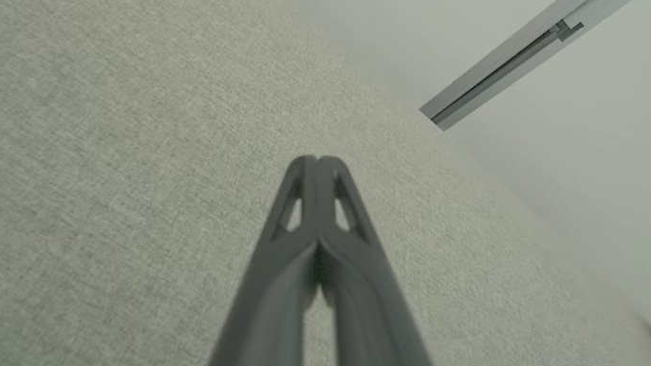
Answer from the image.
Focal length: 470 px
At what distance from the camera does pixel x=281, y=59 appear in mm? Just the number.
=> 317
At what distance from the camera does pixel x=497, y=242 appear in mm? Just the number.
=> 373
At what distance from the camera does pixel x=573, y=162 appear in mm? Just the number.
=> 790
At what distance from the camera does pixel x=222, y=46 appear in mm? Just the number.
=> 277
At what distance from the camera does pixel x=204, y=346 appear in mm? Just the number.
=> 172
